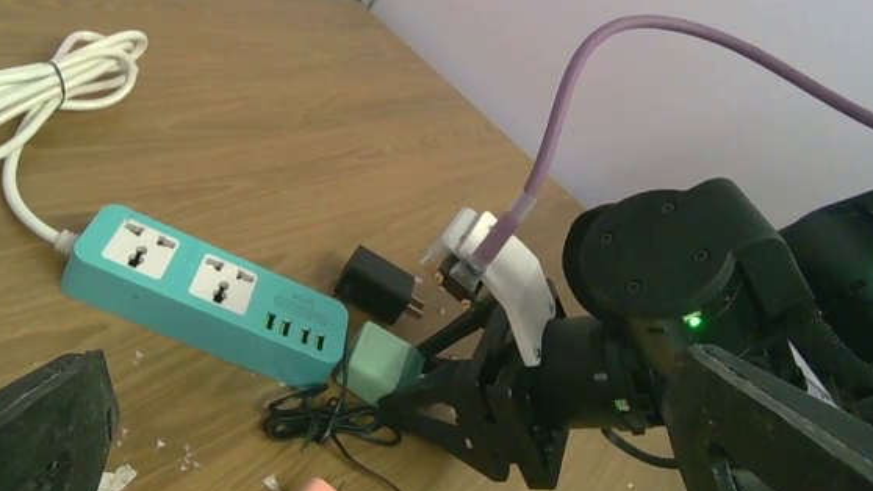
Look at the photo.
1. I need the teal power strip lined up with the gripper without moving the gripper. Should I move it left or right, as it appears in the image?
right
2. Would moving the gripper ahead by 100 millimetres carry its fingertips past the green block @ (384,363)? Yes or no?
no
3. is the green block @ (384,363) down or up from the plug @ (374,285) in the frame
down
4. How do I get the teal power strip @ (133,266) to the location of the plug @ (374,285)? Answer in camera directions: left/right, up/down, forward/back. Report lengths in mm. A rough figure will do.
129 millimetres to the right, 27 millimetres down and 89 millimetres forward
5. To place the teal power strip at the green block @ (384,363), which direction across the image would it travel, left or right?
right
